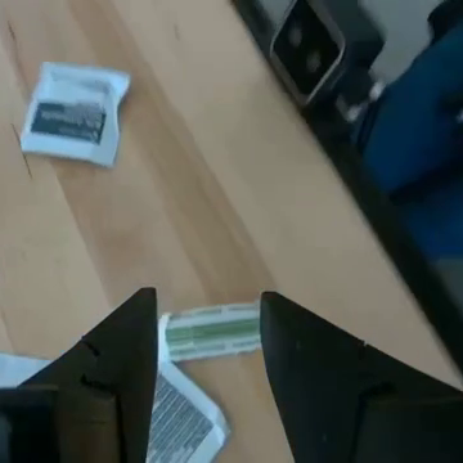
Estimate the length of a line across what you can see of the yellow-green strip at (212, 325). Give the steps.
Real span ~ 2.2 cm
Edges: (210, 307), (216, 356)
Span in pixels = sqrt((216 - 210)**2 + (356 - 307)**2) = 49 px
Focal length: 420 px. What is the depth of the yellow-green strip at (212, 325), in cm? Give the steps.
Distance = focal length * real span / span in pixels = 420 * 2.2 / 49 = 18.9 cm
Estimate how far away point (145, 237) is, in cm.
20.5
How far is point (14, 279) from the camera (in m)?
0.191
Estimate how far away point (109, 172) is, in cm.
21.4
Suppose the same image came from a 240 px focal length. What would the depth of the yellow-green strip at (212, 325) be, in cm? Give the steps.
Distance = focal length * real span / span in pixels = 240 * 2.2 / 49 = 10.8 cm
